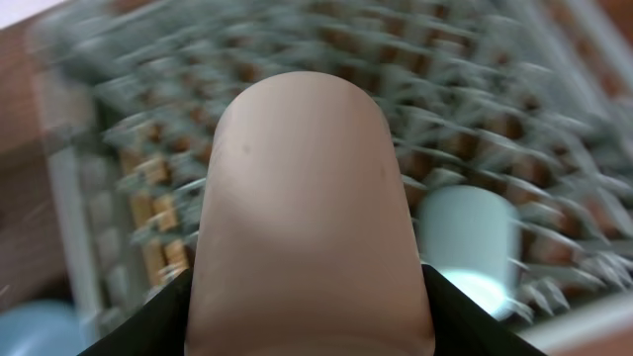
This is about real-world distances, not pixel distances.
[INFO] point <405, 333> → point <292, 29> length: 384 mm
[INFO] sensor-to-point <87, 124> distance: 349 mm
[INFO] point-to-point distance point <398, 118>–point <139, 65>: 332 mm
